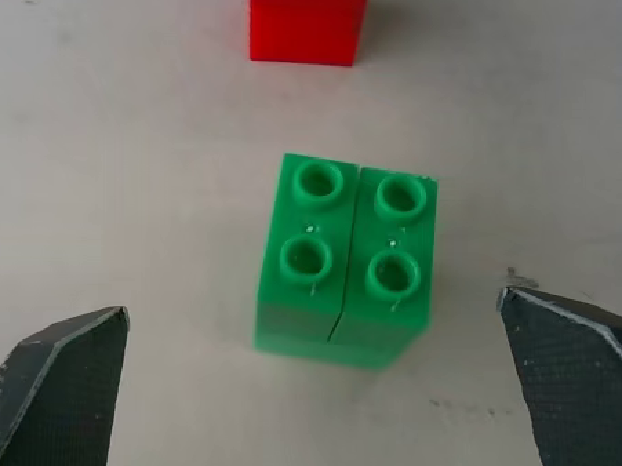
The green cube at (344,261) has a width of 3 centimetres.
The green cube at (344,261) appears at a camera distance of 10 centimetres.
